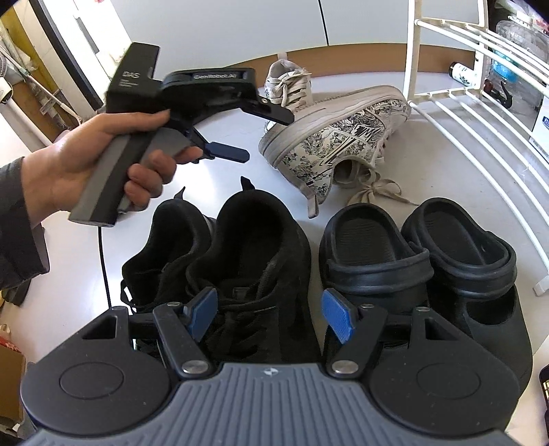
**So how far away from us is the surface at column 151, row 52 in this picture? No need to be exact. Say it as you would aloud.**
Eighteen centimetres.

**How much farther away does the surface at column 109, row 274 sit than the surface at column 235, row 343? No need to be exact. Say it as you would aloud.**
Twenty-one centimetres.

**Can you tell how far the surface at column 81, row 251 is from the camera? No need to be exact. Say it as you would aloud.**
Forty-seven centimetres.

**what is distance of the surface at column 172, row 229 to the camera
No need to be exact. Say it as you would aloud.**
Thirty centimetres.

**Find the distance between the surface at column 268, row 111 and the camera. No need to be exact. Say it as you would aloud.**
Twenty-three centimetres.

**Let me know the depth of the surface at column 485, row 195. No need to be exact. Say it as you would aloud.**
Thirty-one centimetres.

